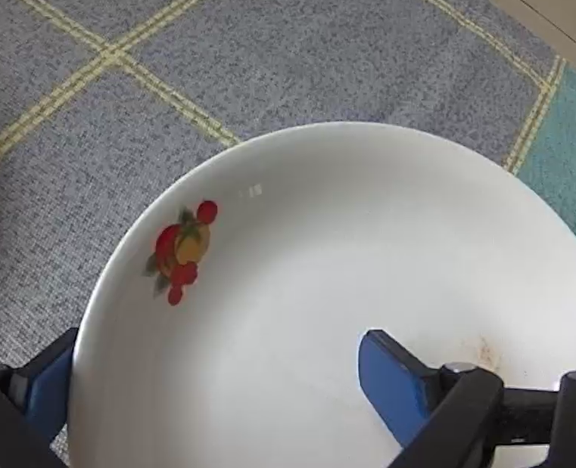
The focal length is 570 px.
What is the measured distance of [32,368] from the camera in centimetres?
10.9

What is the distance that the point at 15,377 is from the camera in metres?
0.101

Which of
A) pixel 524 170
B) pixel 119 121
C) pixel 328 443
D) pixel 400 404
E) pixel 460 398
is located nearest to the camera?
pixel 460 398

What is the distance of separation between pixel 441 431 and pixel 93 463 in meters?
0.082

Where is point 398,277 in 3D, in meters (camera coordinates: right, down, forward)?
(0.036, 0.014, 0.181)

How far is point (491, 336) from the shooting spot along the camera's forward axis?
181 millimetres

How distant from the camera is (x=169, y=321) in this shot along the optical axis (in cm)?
15.4

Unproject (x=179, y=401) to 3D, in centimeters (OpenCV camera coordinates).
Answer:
(-3.0, 4.7, 15.0)

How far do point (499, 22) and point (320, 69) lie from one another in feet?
0.391

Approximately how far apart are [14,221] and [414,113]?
16.2 centimetres

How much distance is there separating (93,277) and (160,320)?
0.035 meters

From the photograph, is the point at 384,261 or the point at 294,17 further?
the point at 294,17

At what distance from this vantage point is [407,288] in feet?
0.593

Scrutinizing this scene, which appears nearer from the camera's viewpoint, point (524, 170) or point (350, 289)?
point (350, 289)

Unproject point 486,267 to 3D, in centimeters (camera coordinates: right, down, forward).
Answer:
(6.7, 1.2, 18.3)

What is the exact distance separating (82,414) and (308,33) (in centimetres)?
18.3

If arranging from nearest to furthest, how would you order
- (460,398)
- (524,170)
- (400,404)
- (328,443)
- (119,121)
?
(460,398)
(400,404)
(328,443)
(119,121)
(524,170)

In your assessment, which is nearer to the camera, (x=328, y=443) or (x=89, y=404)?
(x=89, y=404)

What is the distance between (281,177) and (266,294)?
3.6 centimetres

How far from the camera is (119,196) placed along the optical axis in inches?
7.28

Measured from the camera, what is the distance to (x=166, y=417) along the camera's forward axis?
145mm

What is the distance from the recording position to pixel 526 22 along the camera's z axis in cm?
28.8

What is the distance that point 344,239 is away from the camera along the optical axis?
0.179 m
